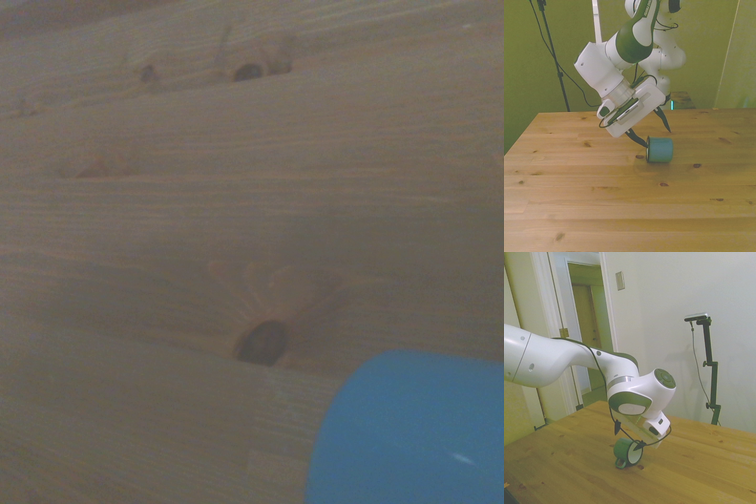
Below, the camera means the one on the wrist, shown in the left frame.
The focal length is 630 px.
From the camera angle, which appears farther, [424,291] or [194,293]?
[194,293]

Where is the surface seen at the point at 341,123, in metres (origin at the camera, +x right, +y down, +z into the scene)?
(0.039, -0.056, 0.278)

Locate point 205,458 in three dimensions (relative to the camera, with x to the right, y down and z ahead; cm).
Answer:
(-2.1, 9.4, 28.9)

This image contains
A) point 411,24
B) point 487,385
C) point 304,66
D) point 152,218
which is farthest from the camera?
point 152,218

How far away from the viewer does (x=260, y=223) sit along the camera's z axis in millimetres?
296

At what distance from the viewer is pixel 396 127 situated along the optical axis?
10.23 inches

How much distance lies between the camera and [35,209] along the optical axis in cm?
42.0

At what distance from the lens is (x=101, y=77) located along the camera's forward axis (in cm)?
40.1

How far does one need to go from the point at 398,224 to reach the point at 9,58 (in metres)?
0.358

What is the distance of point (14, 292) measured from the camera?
417mm

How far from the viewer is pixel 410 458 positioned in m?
0.144

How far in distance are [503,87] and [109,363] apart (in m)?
0.235

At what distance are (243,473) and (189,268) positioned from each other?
10.3 centimetres

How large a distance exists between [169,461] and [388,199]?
6.29 inches

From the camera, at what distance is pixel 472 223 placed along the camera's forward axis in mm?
232

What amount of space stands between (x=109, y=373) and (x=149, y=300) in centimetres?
4.7

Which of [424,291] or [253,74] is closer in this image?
[424,291]

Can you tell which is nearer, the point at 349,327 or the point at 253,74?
the point at 349,327

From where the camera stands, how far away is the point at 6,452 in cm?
38.7

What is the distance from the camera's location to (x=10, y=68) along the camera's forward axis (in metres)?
0.477

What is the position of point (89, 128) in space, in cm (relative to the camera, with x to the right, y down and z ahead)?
(-10.0, -7.6, 39.9)

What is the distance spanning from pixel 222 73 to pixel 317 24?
59 mm

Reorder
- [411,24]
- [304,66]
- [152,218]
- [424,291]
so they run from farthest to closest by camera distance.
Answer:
[152,218] > [304,66] > [411,24] > [424,291]
